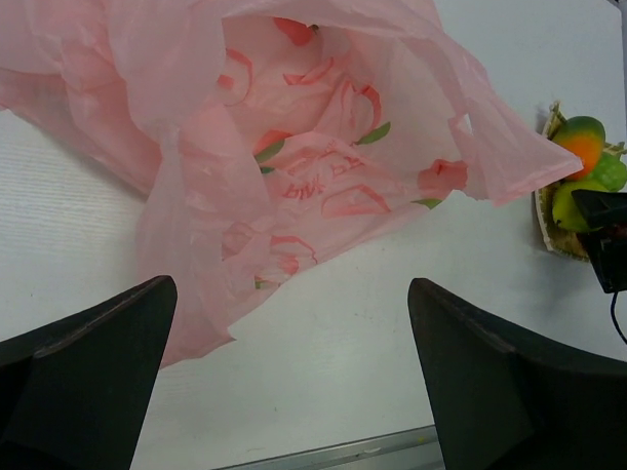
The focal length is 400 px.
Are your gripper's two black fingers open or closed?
Open.

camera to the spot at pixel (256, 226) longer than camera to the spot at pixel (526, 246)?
Nope.

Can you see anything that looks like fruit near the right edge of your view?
Yes, in a small basket.

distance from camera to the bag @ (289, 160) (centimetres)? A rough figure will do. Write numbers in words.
Thirty-five centimetres.

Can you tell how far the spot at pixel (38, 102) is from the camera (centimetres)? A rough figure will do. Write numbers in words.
Twenty-six centimetres.

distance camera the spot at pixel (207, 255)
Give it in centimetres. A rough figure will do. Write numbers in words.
Twenty-three centimetres.

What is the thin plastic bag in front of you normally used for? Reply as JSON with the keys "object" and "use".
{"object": "plastic bag", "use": "carrying or holding items such as shopping"}

